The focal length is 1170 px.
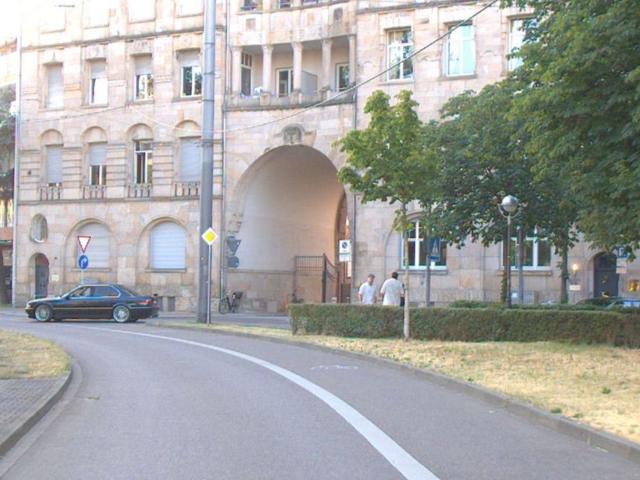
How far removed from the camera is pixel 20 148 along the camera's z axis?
64.5 meters

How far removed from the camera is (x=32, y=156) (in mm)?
63869

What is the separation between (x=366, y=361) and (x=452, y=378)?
4792 millimetres

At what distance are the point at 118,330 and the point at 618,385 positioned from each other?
27685 millimetres

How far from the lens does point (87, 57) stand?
62001mm

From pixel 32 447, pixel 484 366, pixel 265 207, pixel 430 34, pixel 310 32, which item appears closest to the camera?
pixel 32 447

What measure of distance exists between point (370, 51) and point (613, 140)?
32.6m

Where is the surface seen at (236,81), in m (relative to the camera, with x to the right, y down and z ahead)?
(-4.18, -7.49, 58.40)

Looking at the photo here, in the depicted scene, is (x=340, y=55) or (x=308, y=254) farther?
(x=308, y=254)

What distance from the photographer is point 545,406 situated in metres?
15.5

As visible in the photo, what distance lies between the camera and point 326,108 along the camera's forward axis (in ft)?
184

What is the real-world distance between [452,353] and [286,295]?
116ft

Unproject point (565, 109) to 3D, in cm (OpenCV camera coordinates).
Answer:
(467, -237, 2239)

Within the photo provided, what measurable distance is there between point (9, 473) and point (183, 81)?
50.2 m

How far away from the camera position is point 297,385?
21.3 meters

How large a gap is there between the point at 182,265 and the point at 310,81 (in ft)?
35.9

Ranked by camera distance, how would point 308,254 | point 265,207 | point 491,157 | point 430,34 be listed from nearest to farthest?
point 491,157 < point 430,34 < point 265,207 < point 308,254

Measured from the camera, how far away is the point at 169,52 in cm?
5961

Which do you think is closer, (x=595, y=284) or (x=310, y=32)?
(x=595, y=284)

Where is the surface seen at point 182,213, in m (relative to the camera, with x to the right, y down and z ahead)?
(-6.93, -1.28, 59.02)

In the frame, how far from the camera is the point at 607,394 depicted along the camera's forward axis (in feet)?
54.8

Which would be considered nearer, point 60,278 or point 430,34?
point 430,34

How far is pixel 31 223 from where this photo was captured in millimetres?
63679
